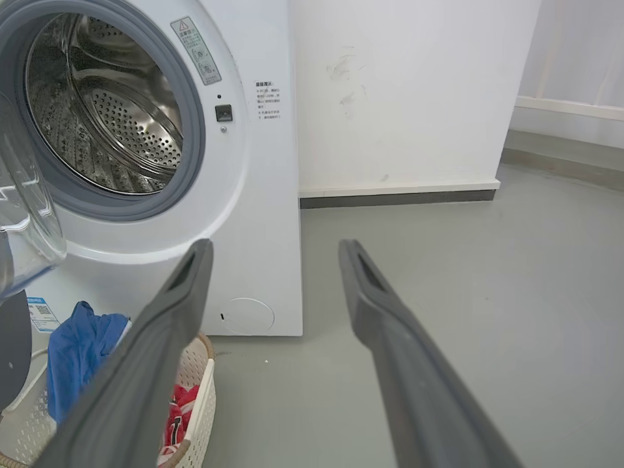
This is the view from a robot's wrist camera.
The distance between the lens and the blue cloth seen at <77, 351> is 500 mm.
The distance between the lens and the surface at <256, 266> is 566 mm.
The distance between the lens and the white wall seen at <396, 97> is 995 mm.
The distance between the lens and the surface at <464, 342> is 708 mm.
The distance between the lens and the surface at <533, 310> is 781 mm.
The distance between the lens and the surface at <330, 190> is 1143 mm.
